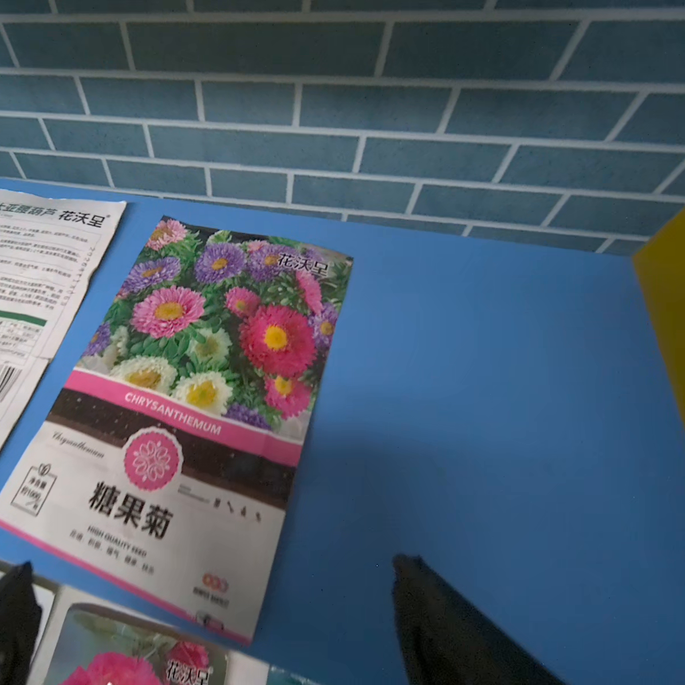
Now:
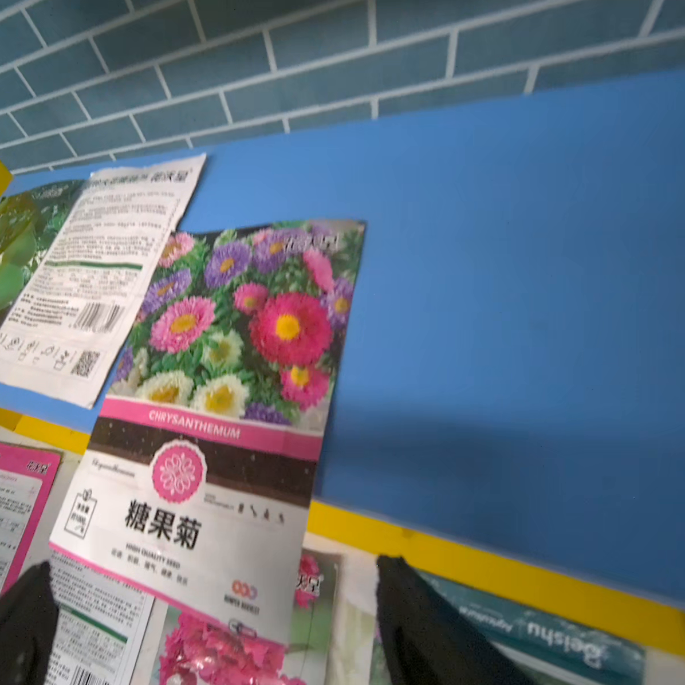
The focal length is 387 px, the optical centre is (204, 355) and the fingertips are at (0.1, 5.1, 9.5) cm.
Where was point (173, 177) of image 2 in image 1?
[87, 221]
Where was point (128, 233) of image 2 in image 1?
[28, 278]
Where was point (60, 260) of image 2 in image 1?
out of view
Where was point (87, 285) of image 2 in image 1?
out of view
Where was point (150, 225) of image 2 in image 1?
[57, 272]
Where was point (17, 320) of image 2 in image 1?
out of view
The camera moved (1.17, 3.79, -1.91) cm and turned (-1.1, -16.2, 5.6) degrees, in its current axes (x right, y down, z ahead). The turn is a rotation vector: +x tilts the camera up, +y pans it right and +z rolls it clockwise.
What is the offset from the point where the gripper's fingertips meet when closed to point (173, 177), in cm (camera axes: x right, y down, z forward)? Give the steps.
Same point in image 1: (87, 221)
Lens distortion: small, but non-square pixels can throw off triangulation
Depth by eye ≈ 26.4 cm
Right of the camera ≈ -2.1 cm
Down from the camera ≈ -11.4 cm
Offset = (right, down, depth) − fingertips = (-2.1, -11.4, 26.4) − (0.1, 5.1, 9.5) = (-2.2, -16.5, 16.9) cm
Between the fingers? no
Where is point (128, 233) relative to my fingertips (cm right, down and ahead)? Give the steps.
Same point in image 1: (28, 278)
Lens distortion: small, but non-square pixels can throw off triangulation
Depth by eye ≈ 25.4 cm
Right of the camera ≈ -5.0 cm
Down from the camera ≈ -7.5 cm
Offset = (right, down, depth) − fingertips = (-5.0, -7.5, 25.4) − (0.1, 5.1, 9.5) = (-5.1, -12.6, 15.9) cm
Between the fingers? no
